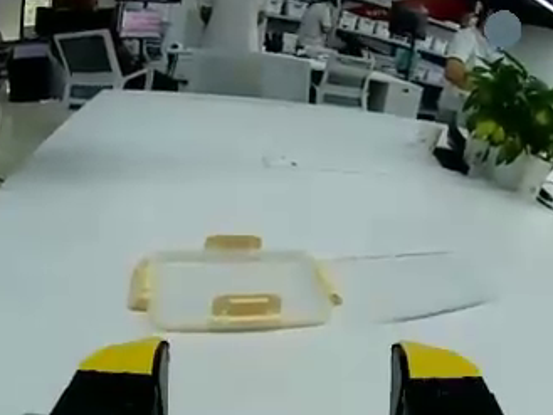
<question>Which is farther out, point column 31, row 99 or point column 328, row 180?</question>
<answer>point column 31, row 99</answer>
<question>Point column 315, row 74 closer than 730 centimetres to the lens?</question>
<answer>yes</answer>
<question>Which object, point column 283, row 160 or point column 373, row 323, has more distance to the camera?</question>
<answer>point column 283, row 160</answer>
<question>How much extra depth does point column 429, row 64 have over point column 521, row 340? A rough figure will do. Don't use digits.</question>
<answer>four hundred eighty-two centimetres</answer>
